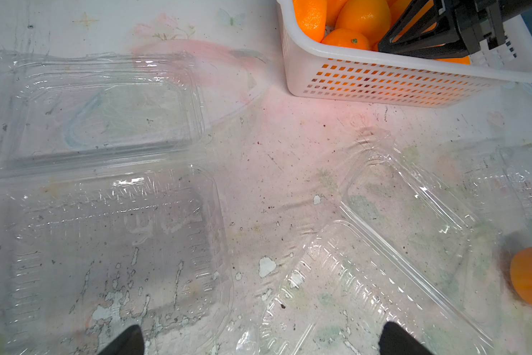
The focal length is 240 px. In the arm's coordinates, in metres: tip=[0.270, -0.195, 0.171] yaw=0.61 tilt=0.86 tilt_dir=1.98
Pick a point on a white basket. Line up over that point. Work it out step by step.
White basket: pixel (331, 72)
Going straight down, the gripper lands at: (224, 303)
Error right in the picture ≈ 0.105 m
Error up in the picture ≈ 0.234 m
Picture right, in the arm's axes = (cos(yaw), sin(yaw)) = (cos(0.61), sin(0.61)) = (0.820, 0.573)
Picture up, in the arm's axes = (-sin(yaw), cos(yaw)) = (-0.573, 0.820)
Move = error right * picture right + error up * picture up = 0.105 * (0.820, 0.573) + 0.234 * (-0.573, 0.820) = (-0.048, 0.252) m
Goal = tip + move = (0.270, -0.195) + (-0.048, 0.252) = (0.222, 0.057) m
Distance to move = sqrt((-0.048)^2 + 0.252^2) = 0.257 m
Lined up to begin with (within 0.02 m)? 0.257 >= 0.02, so no
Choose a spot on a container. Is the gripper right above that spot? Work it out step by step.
Container: pixel (77, 242)
Going straight down, the gripper lands at: (224, 303)
Error right in the picture ≈ -0.145 m
Error up in the picture ≈ 0.053 m
Picture right, in the arm's axes = (cos(yaw), sin(yaw)) = (cos(0.61), sin(0.61)) = (0.820, 0.573)
Picture up, in the arm's axes = (-sin(yaw), cos(yaw)) = (-0.573, 0.820)
Move = error right * picture right + error up * picture up = -0.145 * (0.820, 0.573) + 0.053 * (-0.573, 0.820) = (-0.149, -0.040) m
Goal = tip + move = (0.270, -0.195) + (-0.149, -0.040) = (0.121, -0.235) m
Distance to move = sqrt((-0.149)^2 + (-0.040)^2) = 0.154 m
Lined up (within 0.02 m)? 0.154 >= 0.02, so no
